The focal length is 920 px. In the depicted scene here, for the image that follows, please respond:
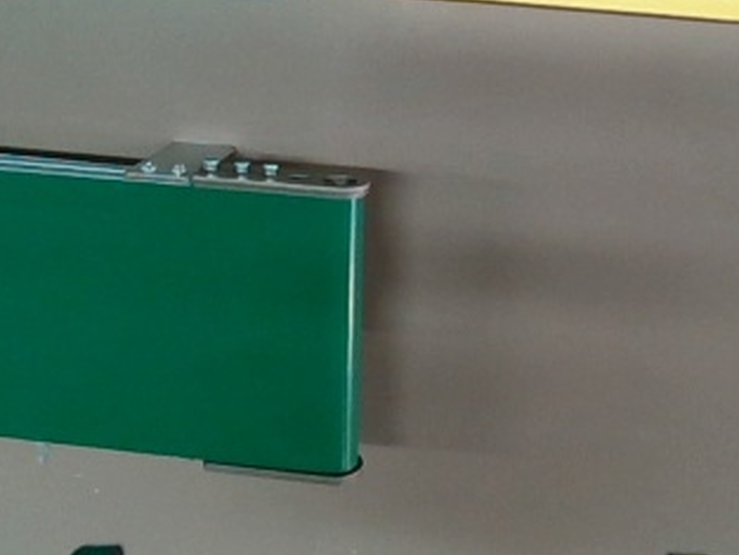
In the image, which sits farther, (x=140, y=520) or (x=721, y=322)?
(x=140, y=520)

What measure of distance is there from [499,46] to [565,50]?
1.31 inches

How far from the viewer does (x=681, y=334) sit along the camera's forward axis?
488 millimetres

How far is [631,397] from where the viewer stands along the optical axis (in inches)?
20.00

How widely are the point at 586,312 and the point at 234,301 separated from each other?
0.618 ft

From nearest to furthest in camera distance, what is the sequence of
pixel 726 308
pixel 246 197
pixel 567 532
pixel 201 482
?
pixel 246 197
pixel 726 308
pixel 567 532
pixel 201 482

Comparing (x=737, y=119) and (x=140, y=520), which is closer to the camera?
(x=737, y=119)

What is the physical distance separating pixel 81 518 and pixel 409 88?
1.175 ft

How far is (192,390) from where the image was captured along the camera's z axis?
0.478m

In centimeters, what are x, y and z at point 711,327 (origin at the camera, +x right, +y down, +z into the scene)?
(18.7, 2.7, 48.3)

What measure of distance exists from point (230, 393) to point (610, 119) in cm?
23.8

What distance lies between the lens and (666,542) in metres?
0.538

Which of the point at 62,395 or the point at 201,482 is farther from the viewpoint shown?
the point at 201,482

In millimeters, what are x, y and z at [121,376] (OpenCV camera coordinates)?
(-125, 50, 482)

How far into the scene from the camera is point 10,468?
61.2cm

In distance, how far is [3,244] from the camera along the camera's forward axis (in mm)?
467

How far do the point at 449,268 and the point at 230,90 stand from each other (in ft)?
0.494

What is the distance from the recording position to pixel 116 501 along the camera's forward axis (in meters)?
0.606

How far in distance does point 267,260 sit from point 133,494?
237 millimetres

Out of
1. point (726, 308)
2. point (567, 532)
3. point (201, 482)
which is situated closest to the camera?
point (726, 308)

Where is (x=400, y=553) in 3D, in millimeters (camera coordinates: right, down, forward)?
(20, 172, 579)

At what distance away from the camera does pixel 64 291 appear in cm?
47.0

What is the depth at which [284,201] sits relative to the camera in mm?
432
